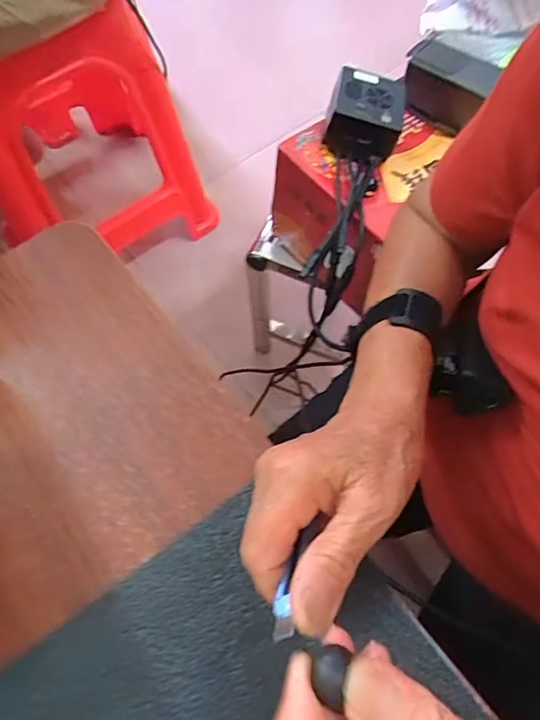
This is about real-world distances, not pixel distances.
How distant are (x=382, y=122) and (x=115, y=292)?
31.8cm

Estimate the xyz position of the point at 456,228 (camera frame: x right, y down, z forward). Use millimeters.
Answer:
(123, -86, 320)

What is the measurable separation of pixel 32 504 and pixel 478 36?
1310 mm

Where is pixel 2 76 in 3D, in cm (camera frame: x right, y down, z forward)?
(-33.6, -35.6, 61.2)

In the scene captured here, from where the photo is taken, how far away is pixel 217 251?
3.469ft

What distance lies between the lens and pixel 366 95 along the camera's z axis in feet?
1.637

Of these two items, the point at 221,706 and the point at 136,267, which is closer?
the point at 221,706

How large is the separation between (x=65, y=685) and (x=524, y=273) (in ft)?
1.099

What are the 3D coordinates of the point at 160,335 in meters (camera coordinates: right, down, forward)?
(-0.083, -0.019, 0.368)

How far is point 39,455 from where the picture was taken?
330mm

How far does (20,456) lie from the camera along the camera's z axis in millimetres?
330

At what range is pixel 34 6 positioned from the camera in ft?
1.783

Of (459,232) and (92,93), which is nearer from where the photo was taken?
(459,232)

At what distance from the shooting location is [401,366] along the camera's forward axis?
276mm

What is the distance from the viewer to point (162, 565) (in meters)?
0.286

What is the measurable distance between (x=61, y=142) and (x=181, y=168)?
36.3cm

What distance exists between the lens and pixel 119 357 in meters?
0.361

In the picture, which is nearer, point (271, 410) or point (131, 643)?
point (131, 643)

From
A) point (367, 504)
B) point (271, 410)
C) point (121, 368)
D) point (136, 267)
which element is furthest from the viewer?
point (136, 267)

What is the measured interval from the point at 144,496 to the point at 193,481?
0.107 ft

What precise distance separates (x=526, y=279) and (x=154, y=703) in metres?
0.301

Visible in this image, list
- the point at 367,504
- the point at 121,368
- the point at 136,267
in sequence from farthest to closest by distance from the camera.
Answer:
the point at 136,267 > the point at 121,368 > the point at 367,504

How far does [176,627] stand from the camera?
273 millimetres
